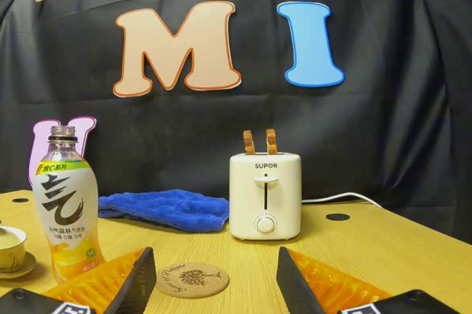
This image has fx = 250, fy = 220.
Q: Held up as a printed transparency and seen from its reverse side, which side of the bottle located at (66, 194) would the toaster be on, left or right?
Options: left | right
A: left
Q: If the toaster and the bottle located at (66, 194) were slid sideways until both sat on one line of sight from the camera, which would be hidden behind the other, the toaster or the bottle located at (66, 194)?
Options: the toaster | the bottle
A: the toaster
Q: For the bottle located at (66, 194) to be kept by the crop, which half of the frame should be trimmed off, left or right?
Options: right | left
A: right
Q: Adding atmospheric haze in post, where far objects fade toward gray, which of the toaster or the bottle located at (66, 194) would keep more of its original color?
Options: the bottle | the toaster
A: the bottle
